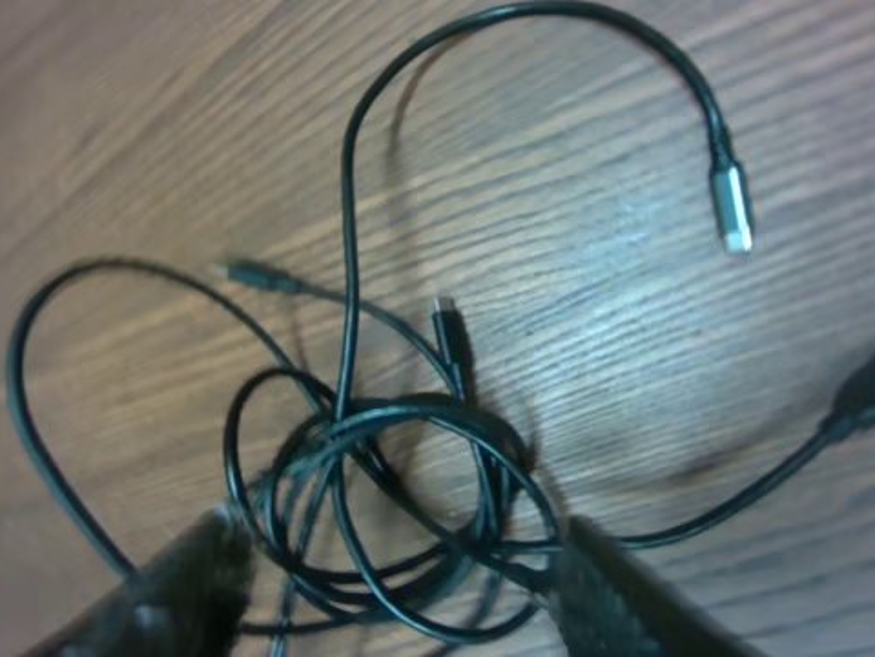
what's the forward distance to the metal-tipped plug seen at <728, 176> from the fingertips along the gripper's pointing direction
A rough figure will do.
0.14 m

To get the metal-tipped plug seen at <728, 176> straight ahead of the gripper, up or down in its camera view?
up

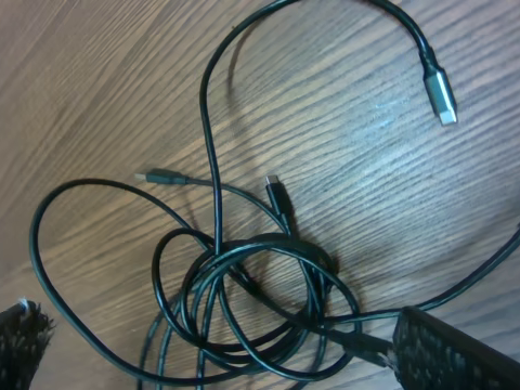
what's the forward distance to the metal-tipped plug seen at <437, 81> from the fingertips along the gripper's pointing direction
A rough figure will do.
0.13 m

To get the metal-tipped plug seen at <437, 81> straight ahead of the gripper, up or down in its camera view?
up

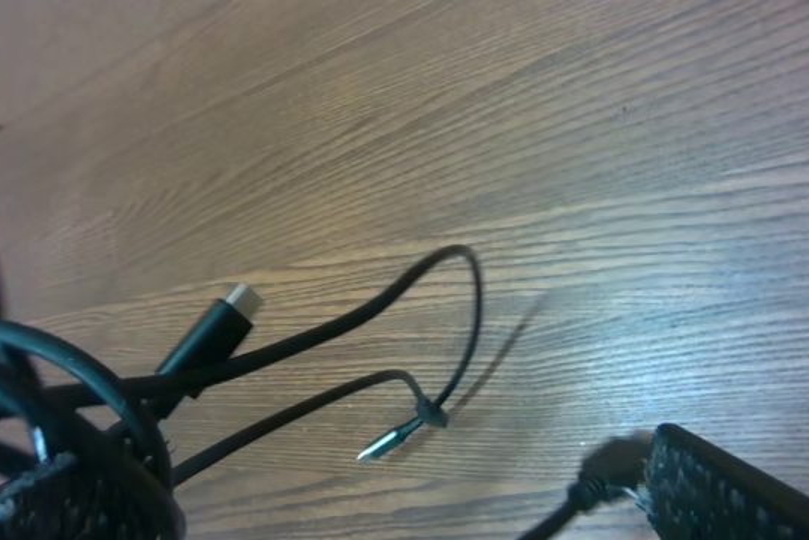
what's the forward distance to the metal-tipped plug seen at <385, 443> from the fingertips along the gripper's pointing direction
A rough figure will do.
0.17 m

